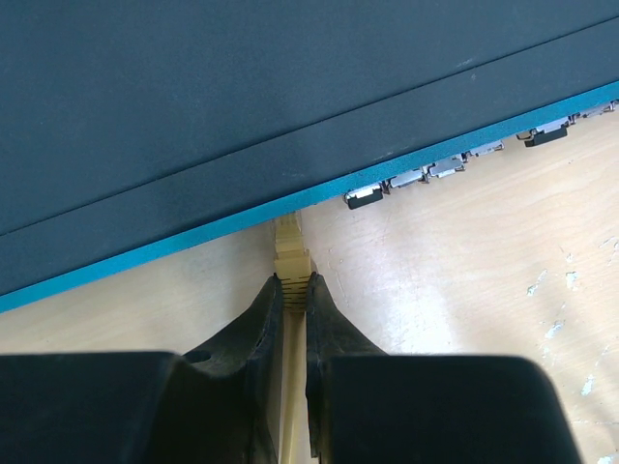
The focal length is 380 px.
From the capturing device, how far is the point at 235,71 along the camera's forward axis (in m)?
0.10

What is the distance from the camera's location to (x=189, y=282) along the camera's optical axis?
149 millimetres

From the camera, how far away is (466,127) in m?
0.10

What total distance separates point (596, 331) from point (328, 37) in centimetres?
16.2

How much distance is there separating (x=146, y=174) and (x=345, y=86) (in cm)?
5.8

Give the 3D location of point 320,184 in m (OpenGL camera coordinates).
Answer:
(0.003, 0.014, -0.104)

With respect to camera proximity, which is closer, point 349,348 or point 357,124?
point 349,348

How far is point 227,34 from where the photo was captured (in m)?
0.10

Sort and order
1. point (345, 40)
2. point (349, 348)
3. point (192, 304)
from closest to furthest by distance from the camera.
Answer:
point (349, 348) < point (345, 40) < point (192, 304)

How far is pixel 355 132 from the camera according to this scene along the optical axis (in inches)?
4.03

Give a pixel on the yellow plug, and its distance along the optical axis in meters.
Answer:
(289,246), 0.137 meters

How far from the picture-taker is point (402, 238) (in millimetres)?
151

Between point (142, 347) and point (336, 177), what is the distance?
10.7 cm

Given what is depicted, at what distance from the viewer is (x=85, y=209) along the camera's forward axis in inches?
4.04

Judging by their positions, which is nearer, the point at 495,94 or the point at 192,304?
the point at 495,94

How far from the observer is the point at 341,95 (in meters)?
0.10

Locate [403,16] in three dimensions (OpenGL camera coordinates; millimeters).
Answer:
(24, 57, -99)

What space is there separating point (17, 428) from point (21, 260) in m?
0.09
